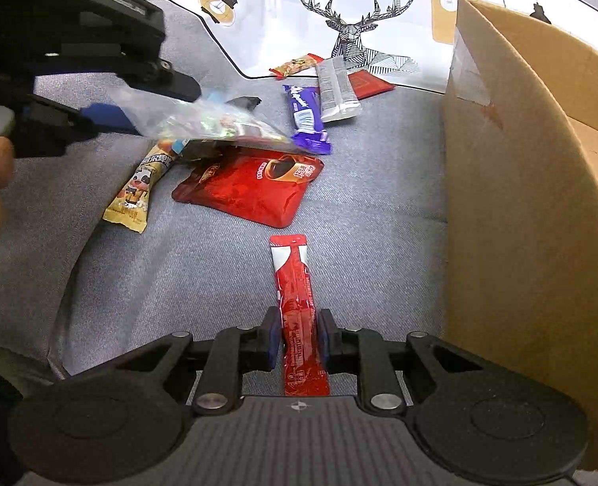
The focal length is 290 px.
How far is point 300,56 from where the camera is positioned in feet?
1.201

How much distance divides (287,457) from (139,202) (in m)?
0.241

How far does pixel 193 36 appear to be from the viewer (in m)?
0.269

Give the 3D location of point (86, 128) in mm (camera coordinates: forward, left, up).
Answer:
(139, 131, 71)

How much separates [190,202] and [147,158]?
0.229ft

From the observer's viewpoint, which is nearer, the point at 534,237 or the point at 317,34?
the point at 534,237

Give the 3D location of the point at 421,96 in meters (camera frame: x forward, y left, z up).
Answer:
(0.295, -0.142, 0.172)

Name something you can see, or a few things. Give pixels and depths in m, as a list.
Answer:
- small orange candy [294,65]: 0.344 m
- silver packet [336,88]: 0.285 m
- deer-print cloth [262,27]: 0.379 m
- open cardboard box [519,178]: 0.095 m
- purple bar [306,114]: 0.270 m
- red pouch [250,186]: 0.228 m

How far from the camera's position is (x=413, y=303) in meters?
0.172

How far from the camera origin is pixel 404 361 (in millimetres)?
83

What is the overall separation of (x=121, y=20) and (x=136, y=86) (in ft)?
0.142

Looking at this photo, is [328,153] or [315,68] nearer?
[328,153]

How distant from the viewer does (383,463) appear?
39 mm

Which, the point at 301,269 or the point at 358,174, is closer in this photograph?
the point at 301,269

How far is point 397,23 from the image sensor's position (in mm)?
345

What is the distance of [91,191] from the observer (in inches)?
7.98

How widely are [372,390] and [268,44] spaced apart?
473 mm

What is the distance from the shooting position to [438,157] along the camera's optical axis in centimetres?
24.1
